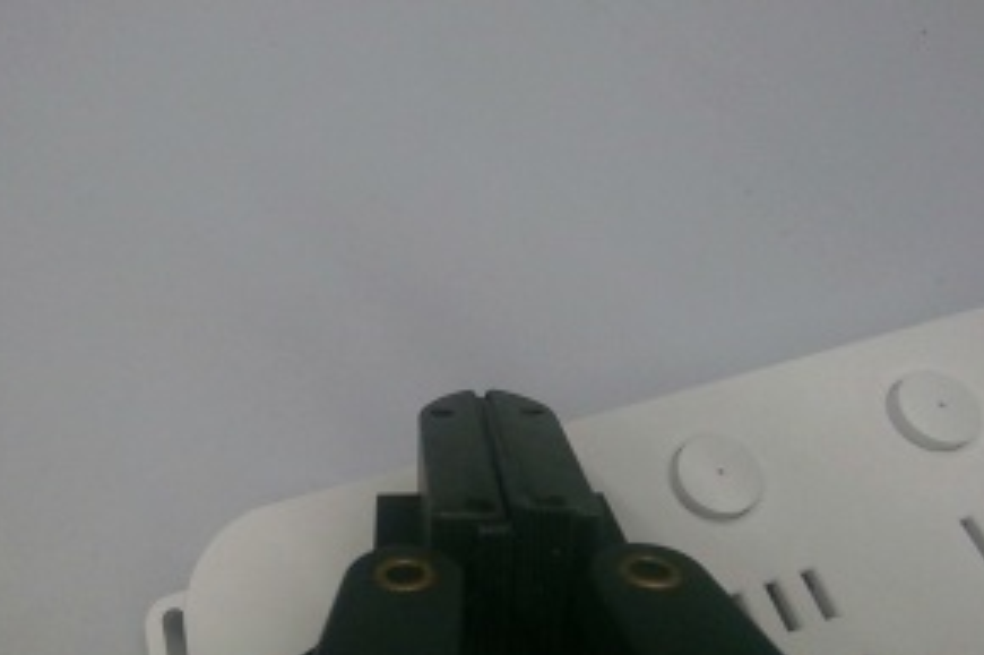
Query: Suppose the strip gets bumped rightward in the photo. Does that move it toward the centre?
Result: no
Query: Looking through the back of a transparency of this image, is the strip on the right or left of the round switch?
Result: left
Query: Which direction, right or left, would a camera pan that heads toward the round switch?
Result: right
